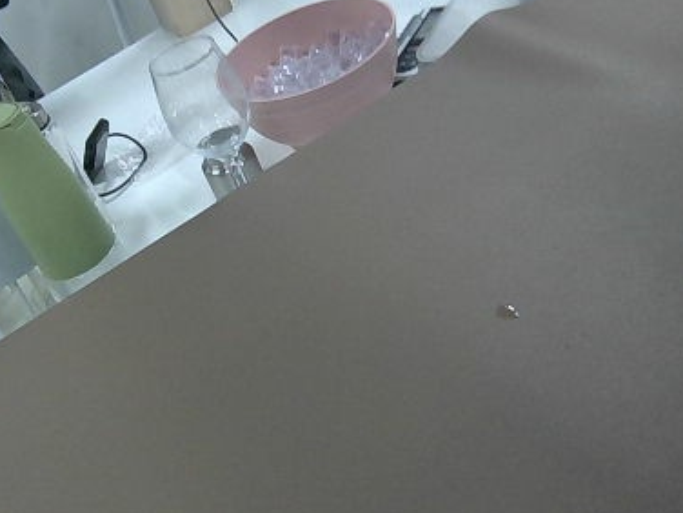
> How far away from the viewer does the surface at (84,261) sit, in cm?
70.1 centimetres
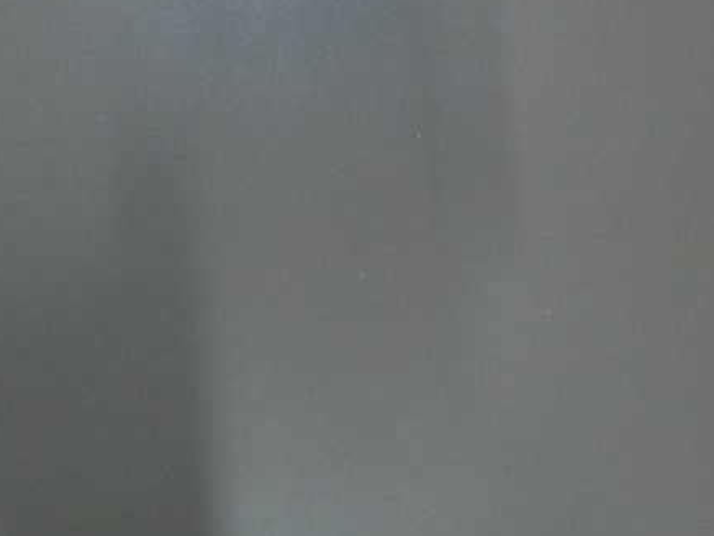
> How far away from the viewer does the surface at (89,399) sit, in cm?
31.3 centimetres
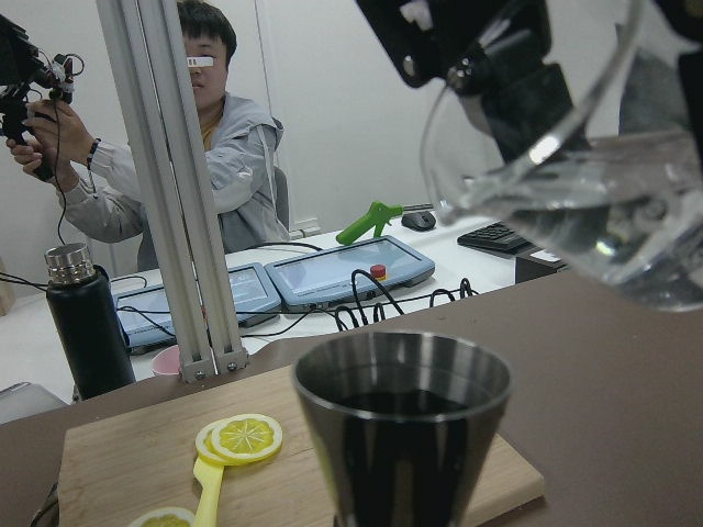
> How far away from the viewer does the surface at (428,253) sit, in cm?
112.4 centimetres
